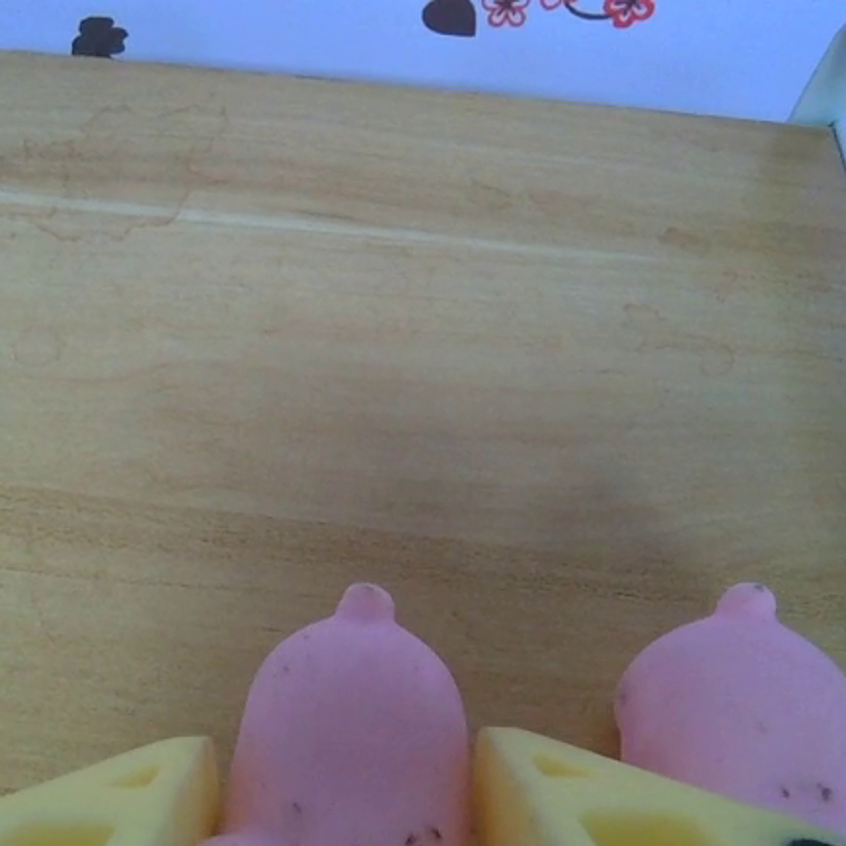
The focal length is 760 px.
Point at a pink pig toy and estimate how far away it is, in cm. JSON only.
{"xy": [342, 839], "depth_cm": 7.2}
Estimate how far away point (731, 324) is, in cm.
15.2
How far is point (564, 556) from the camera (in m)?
0.126
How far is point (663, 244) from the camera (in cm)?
16.2
